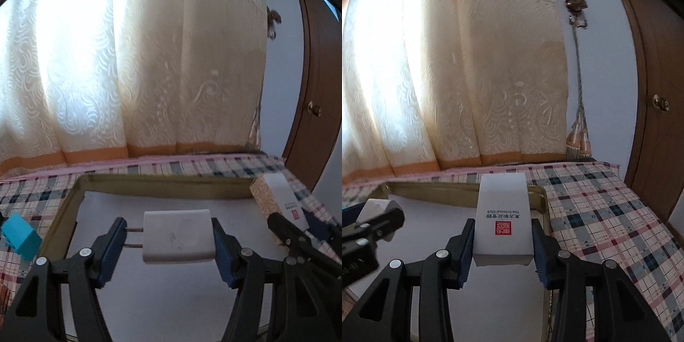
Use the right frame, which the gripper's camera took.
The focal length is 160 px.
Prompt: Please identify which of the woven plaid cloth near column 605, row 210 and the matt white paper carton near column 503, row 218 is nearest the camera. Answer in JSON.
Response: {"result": "matt white paper carton"}

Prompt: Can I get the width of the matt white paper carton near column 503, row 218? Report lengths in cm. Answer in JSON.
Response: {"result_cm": 4.0}

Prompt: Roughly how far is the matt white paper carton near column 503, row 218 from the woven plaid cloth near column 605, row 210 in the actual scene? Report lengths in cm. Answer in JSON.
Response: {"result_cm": 19.7}

